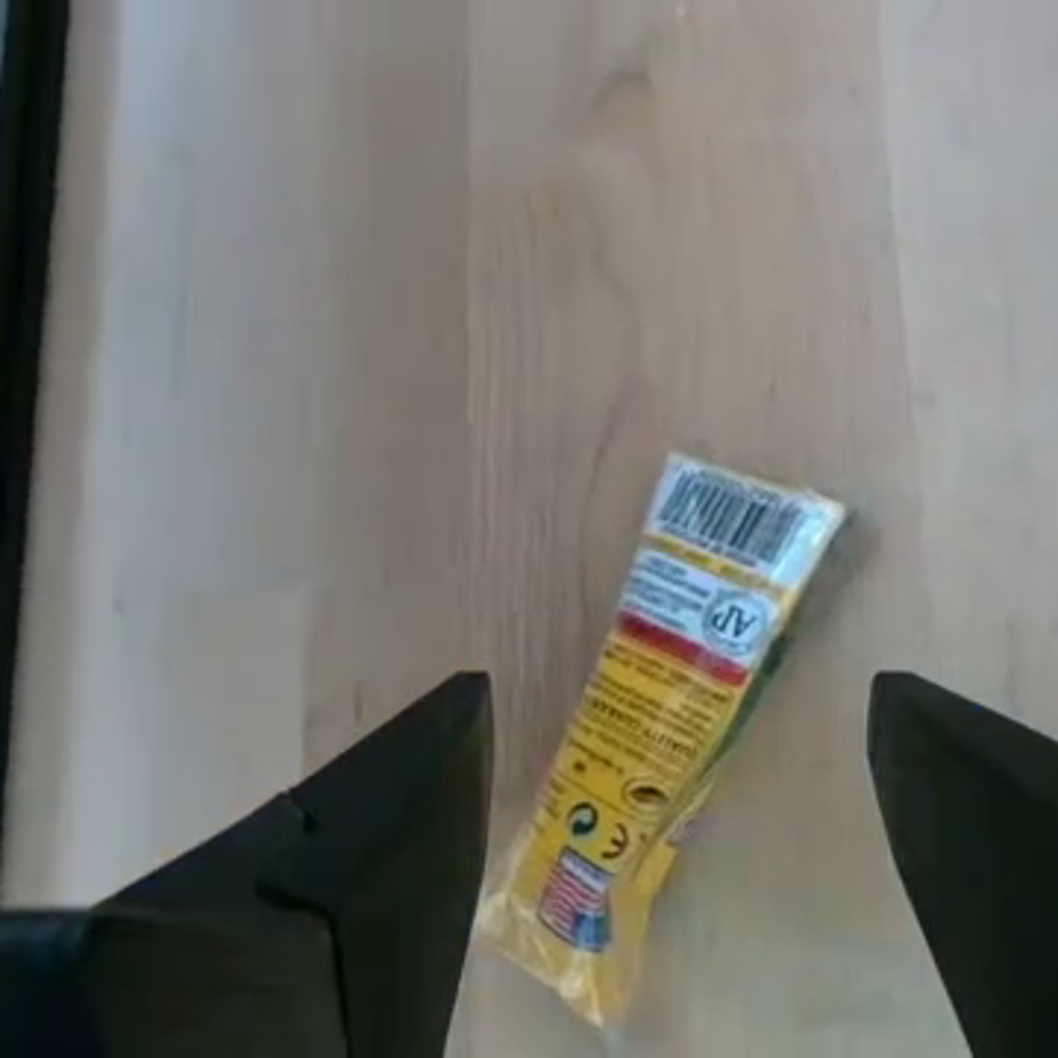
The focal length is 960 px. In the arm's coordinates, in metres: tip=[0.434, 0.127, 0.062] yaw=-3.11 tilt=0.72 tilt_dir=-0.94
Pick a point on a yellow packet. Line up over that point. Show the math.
Yellow packet: pixel (665, 721)
Going straight down, the gripper lands at: (815, 722)
Offset right in the image ~ -0.018 m
Offset up in the image ~ 0.001 m
Image right, in the arm's axes = (cos(yaw), sin(yaw)) = (cos(-3.11), sin(-3.11)) = (-1.000, -0.032)
Image up, in the arm's axes = (-sin(yaw), cos(yaw)) = (0.032, -1.000)
Move = offset right * image right + offset up * image up = -0.018 * (-1.000, -0.032) + 0.001 * (0.032, -1.000) = (0.018, 0.000) m
Goal = tip + move = (0.434, 0.127) + (0.018, 0.000) = (0.452, 0.127) m
Distance to move = sqrt(0.018**2 + 0.000**2) = 0.018 m
Lined up before moving (within 0.02 m)? 0.018 < 0.02, so yes
